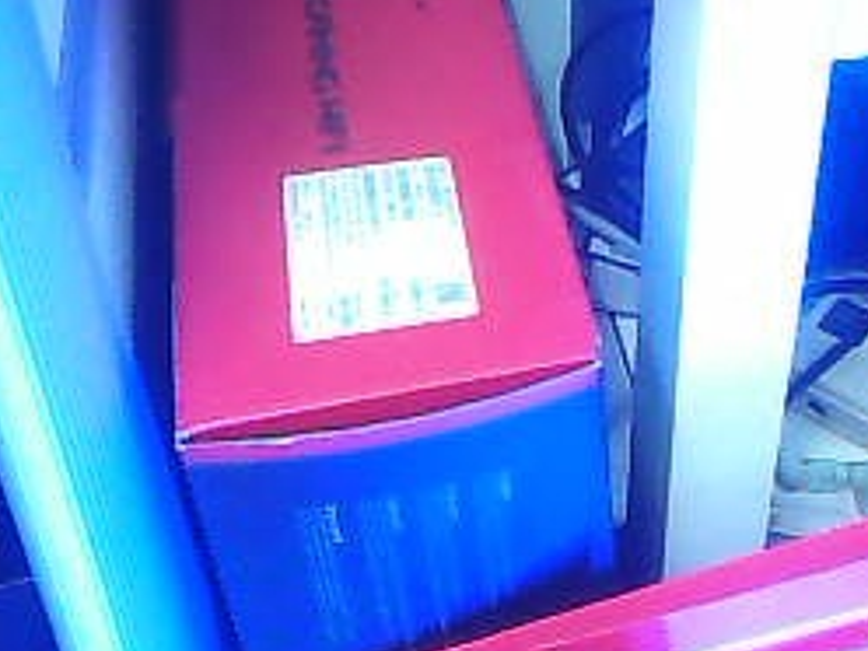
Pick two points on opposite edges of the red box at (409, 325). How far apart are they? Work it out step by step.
Actual span ≈ 10.9 cm
Edges: (176, 345), (591, 310)
Span in pixels = √((591 − 176)² + (345 − 310)²) = 416 px
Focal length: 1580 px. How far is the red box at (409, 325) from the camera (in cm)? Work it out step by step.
Depth = focal length × actual span / span in pixels = 1580 × 10.9 / 416 = 41.4 cm
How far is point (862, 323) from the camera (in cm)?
65.2
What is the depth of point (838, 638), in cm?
45.3
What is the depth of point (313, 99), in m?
0.495
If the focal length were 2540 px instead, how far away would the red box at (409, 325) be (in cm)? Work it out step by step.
Depth = focal length × actual span / span in pixels = 2540 × 10.9 / 416 = 66.6 cm
